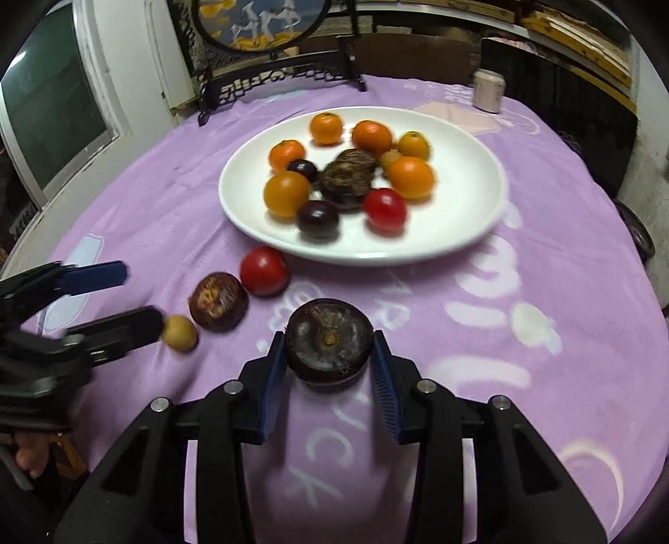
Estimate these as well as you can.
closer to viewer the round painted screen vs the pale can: pale can
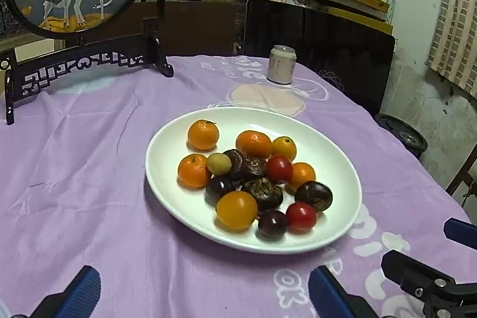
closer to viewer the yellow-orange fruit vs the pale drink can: yellow-orange fruit
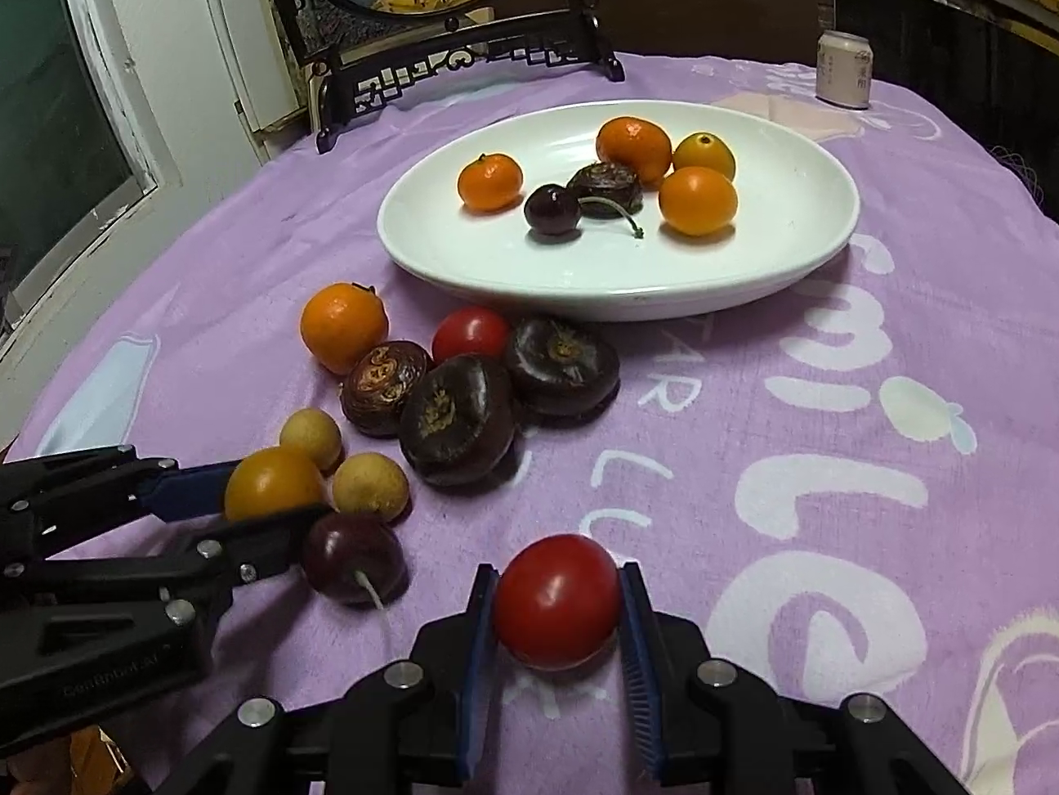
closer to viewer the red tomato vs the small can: red tomato
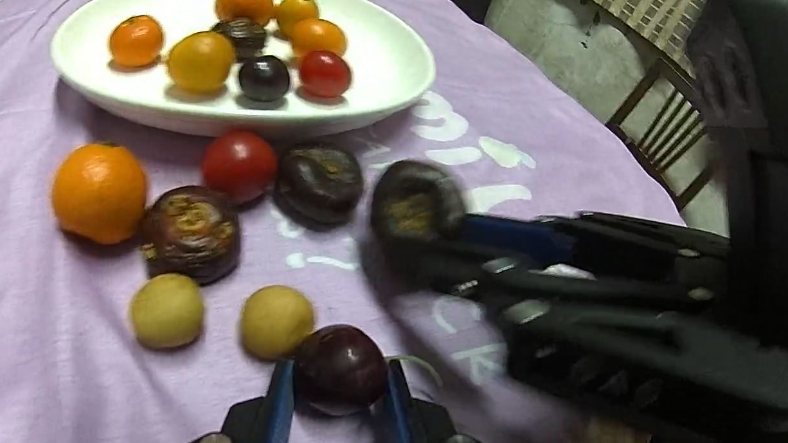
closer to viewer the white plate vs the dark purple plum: dark purple plum
